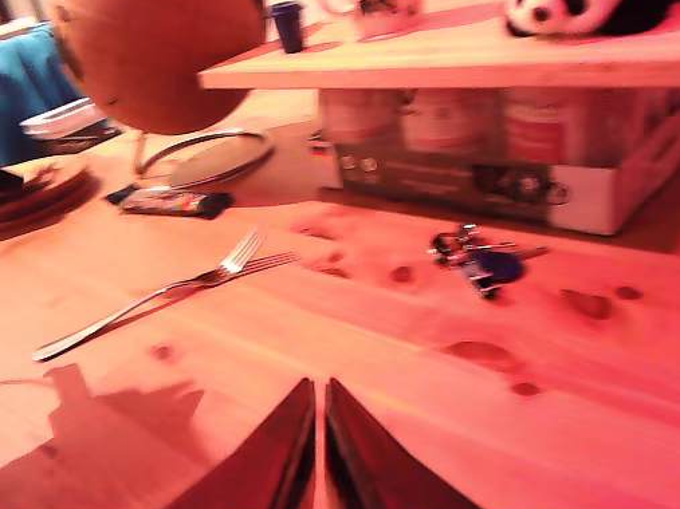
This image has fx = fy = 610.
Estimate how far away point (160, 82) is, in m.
0.67
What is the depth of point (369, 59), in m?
0.52
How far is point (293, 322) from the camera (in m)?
0.46
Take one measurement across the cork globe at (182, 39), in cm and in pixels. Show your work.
Actual size ≈ 23.7 cm
Edges: (57, 39), (263, 39)
Apparent size = 263 − 57 = 206 px
